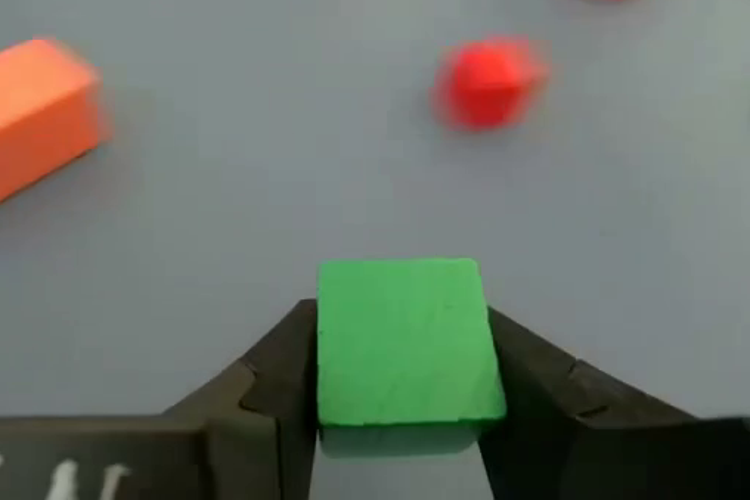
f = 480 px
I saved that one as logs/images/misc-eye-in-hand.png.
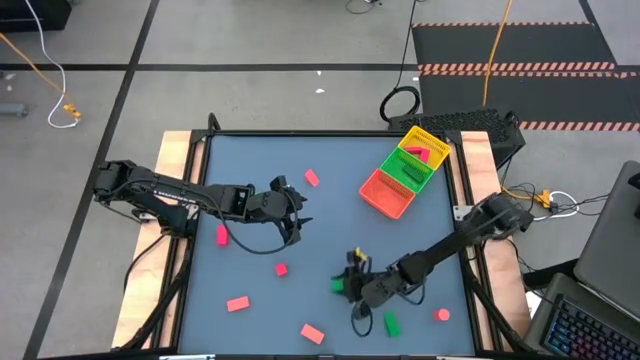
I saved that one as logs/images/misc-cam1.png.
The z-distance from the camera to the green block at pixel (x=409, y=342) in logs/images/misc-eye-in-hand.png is 8.3 centimeters.
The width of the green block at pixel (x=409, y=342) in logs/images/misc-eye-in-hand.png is 3.1 centimeters.
